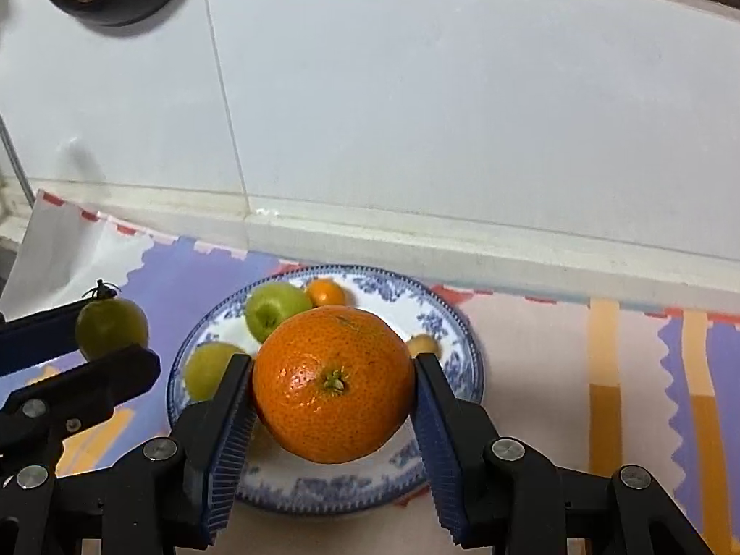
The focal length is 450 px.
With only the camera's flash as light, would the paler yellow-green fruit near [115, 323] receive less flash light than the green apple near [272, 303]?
No
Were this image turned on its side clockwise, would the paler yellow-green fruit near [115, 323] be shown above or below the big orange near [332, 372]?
Above
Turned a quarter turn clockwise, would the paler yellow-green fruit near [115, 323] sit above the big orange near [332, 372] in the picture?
Yes
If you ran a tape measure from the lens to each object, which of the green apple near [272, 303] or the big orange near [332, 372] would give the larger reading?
The green apple
